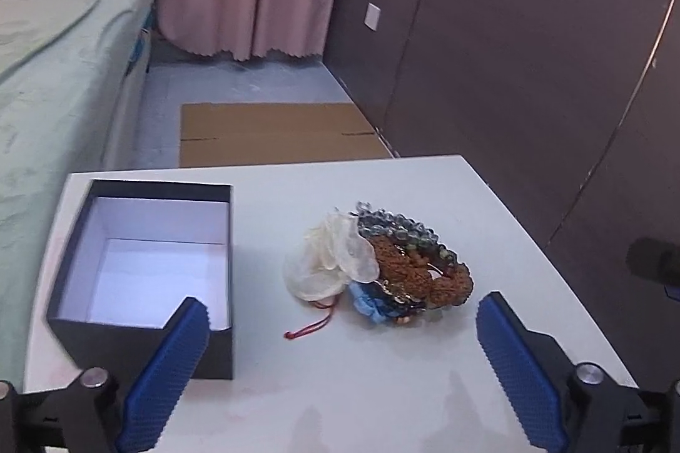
Prompt: Hauling the white pouch seen at (329, 264) over to the dark wall panel seen at (563, 14), which side of the white pouch seen at (329, 264) is the leading side, left or right?
Response: right

Prompt: Pushing it away from the image centre, which direction does the dark wall panel seen at (563, 14) go: left or right?
Response: right

Prompt: Suppose the photo is turned upside down. Does the dark wall panel seen at (563, 14) end up nearer the bottom than the white pouch seen at (329, 264)?
Response: yes

Prompt: If a banner gradually covered the image from the bottom up, which of the white pouch seen at (329, 264) or the dark wall panel seen at (563, 14) would be hidden first?
Response: the white pouch

